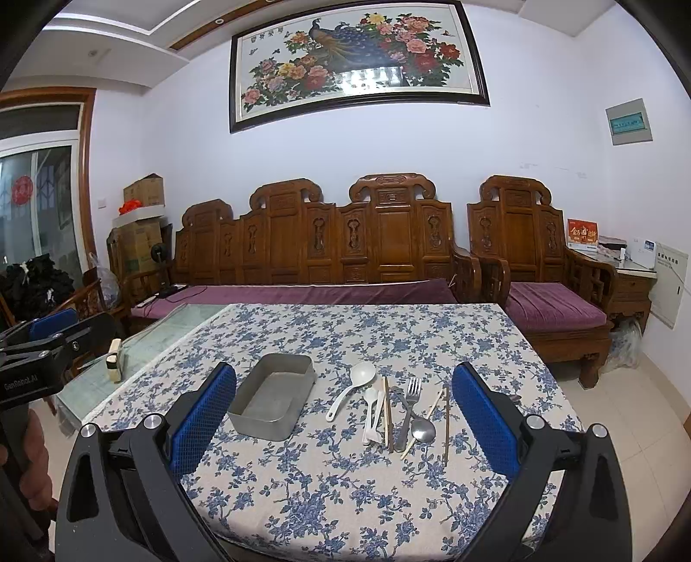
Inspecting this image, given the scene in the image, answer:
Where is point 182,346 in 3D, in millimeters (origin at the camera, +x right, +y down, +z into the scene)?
(-524, 177, 737)

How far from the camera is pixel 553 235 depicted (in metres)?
1.27

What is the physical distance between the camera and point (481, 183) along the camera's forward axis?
1.38 m

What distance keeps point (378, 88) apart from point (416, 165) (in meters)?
0.59

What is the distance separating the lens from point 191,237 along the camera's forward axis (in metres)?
1.87

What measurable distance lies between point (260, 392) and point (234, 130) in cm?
188.3

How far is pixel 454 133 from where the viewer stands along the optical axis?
1.33 m

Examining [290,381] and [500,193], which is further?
[500,193]

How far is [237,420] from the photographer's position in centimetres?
40.4

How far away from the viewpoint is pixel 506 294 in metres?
0.92

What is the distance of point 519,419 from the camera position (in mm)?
69

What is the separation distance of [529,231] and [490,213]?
28.8 cm

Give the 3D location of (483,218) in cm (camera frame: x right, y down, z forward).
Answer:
(84.4, -44.4, 140.3)

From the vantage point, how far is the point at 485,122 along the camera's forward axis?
49.17 inches

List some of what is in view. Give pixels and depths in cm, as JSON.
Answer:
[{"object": "armchair", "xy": [540, 281], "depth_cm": 132.5}, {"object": "metal fork", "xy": [410, 403], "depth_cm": 47.1}, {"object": "empty grey metal tin", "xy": [271, 396], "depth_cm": 52.1}, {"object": "small white spoon", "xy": [370, 413], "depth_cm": 45.2}, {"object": "large white spoon", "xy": [352, 387], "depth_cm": 51.8}, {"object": "metal spoon", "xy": [422, 429], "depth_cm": 40.2}]

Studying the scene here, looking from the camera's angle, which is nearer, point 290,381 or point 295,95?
point 290,381

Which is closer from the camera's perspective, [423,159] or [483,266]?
[483,266]

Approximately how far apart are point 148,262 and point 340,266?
1.55 m
